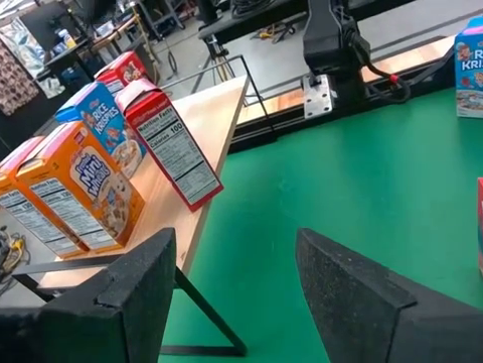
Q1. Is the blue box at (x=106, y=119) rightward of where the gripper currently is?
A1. nope

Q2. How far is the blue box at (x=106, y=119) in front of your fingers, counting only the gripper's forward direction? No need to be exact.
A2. 35 cm

